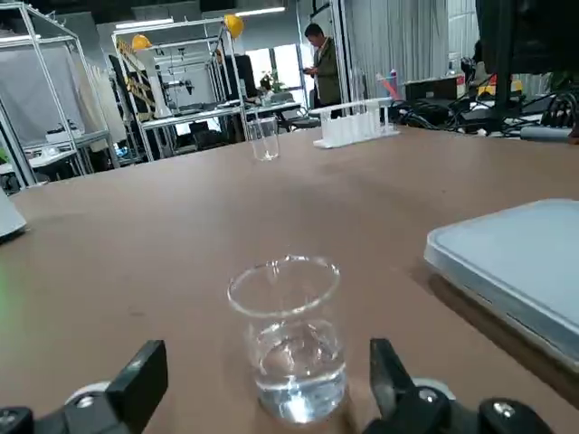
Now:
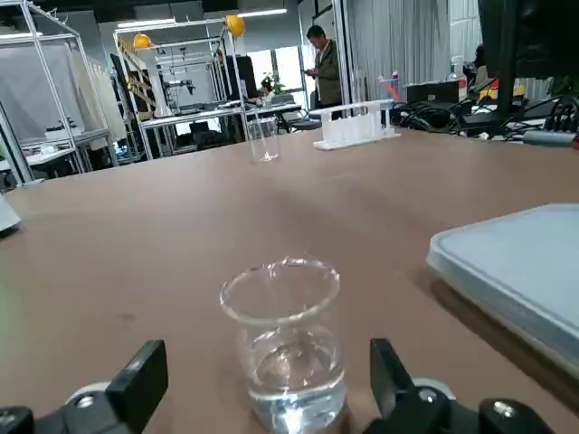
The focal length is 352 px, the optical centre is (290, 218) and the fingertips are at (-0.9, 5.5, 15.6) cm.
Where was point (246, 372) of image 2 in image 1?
[252, 363]
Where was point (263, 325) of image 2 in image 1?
[268, 319]
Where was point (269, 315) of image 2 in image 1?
[273, 309]
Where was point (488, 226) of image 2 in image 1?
[486, 222]
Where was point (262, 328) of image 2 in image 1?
[268, 322]
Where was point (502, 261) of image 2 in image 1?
[498, 257]
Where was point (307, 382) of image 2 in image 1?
[310, 372]
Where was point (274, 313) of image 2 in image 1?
[278, 307]
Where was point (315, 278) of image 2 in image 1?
[316, 273]
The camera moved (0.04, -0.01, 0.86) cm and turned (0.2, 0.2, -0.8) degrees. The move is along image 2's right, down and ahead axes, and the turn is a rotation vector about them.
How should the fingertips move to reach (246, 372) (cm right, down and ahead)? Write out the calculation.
Match in image 1: (252, 363)
Lens distortion: small
Corrected for the turn = (252, 363) rotated by (-0.2, -0.2, 0.8) degrees = (249, 364)
Shift in y = 364 − 372 = -8 px, too small to triangulate
Estimated depth ≈ 19.5 cm
Right of the camera = (x − centre x) × depth / focal length = (246 − 290) × 19.5 / 352 = -2.4 cm
Down from the camera = (y − centre y) × depth / focal length = (372 − 218) × 19.5 / 352 = 8.5 cm
Offset = (right, down, depth) − fingertips = (-2.4, 8.5, 19.5) − (-0.9, 5.5, 15.6) = (-1.5, 3.0, 3.9) cm
Between the fingers? no
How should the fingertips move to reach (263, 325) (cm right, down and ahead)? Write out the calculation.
Match in image 1: (268, 319)
Lens distortion: small
Corrected for the turn = (268, 319) rotated by (-0.2, -0.2, 0.8) degrees = (265, 320)
Shift in y = 320 − 325 = -5 px, too small to triangulate
Estimated depth ≈ 17.7 cm
Right of the camera = (x − centre x) × depth / focal length = (263 − 290) × 17.7 / 352 = -1.4 cm
Down from the camera = (y − centre y) × depth / focal length = (325 − 218) × 17.7 / 352 = 5.4 cm
Offset = (right, down, depth) − fingertips = (-1.4, 5.4, 17.7) − (-0.9, 5.5, 15.6) = (-0.5, -0.1, 2.1) cm
Between the fingers? no
